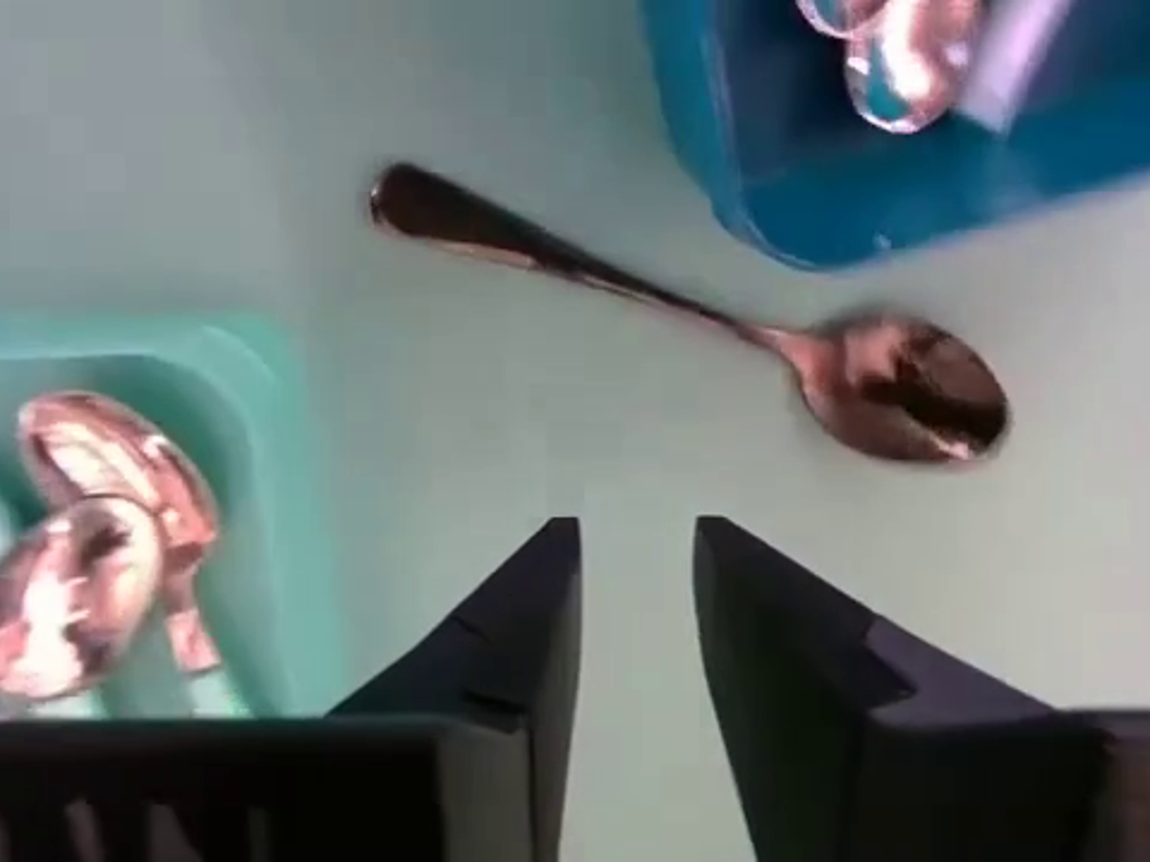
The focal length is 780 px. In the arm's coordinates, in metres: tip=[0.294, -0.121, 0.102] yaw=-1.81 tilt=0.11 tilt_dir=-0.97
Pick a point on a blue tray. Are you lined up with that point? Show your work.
Blue tray: at (945, 144)
Going straight down, the gripper lands at: (593, 387)
Gap right in the picture ≈ 0.089 m
Gap up in the picture ≈ 0.062 m
Picture right, in the arm's axes = (cos(yaw), sin(yaw)) = (cos(-1.81), sin(-1.81)) = (-0.237, -0.972)
Picture up, in the arm's axes = (-sin(yaw), cos(yaw)) = (0.972, -0.237)
Move = gap right × picture right + gap up × picture up = 0.089 × (-0.237, -0.972) + 0.062 × (0.972, -0.237) = (0.039, -0.101) m
Goal = tip + move = (0.294, -0.121) + (0.039, -0.101) = (0.333, -0.222) m
Distance to move = √(0.039² + (-0.101)²) = 0.108 m
Lined up (within 0.02 m)? 0.108 ≥ 0.02, so no
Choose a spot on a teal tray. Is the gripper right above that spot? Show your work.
Teal tray: at (276, 482)
Going straight down, the gripper lands at: (593, 387)
Gap right in the picture ≈ -0.085 m
Gap up in the picture ≈ -0.024 m
Picture right, in the arm's axes = (cos(yaw), sin(yaw)) = (cos(-1.81), sin(-1.81)) = (-0.237, -0.972)
Picture up, in the arm's axes = (-sin(yaw), cos(yaw)) = (0.972, -0.237)
Move = gap right × picture right + gap up × picture up = -0.085 × (-0.237, -0.972) + (-0.024) × (0.972, -0.237) = (-0.003, 0.088) m
Goal = tip + move = (0.294, -0.121) + (-0.003, 0.088) = (0.291, -0.033) m
Distance to move = √((-0.003)² + 0.088²) = 0.088 m
Lined up (within 0.02 m)? 0.088 ≥ 0.02, so no
